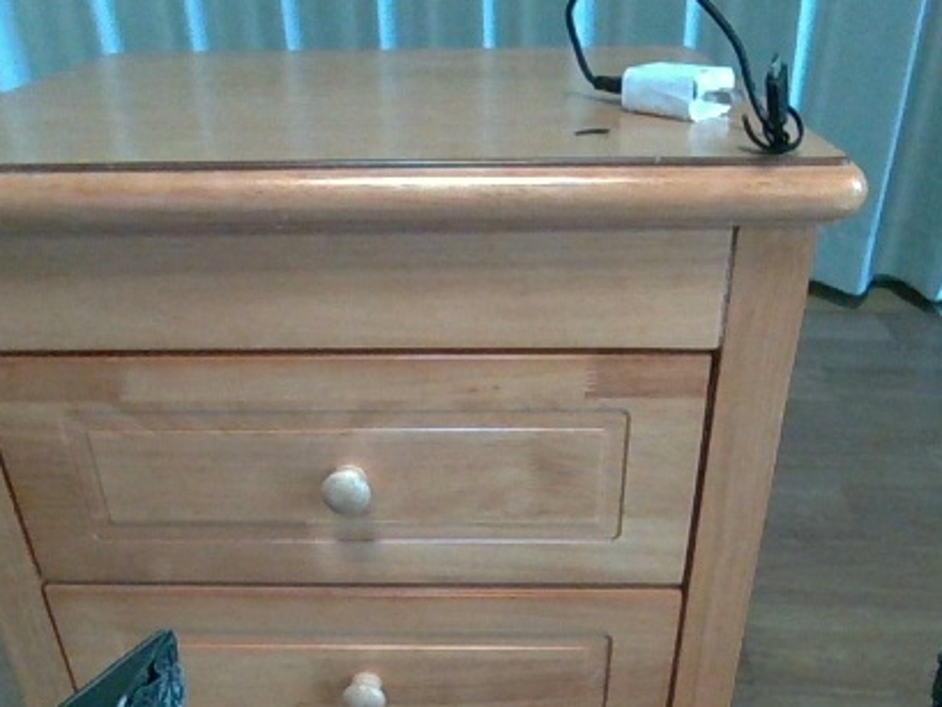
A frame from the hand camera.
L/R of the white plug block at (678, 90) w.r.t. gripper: right
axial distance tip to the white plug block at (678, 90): 16.7 in
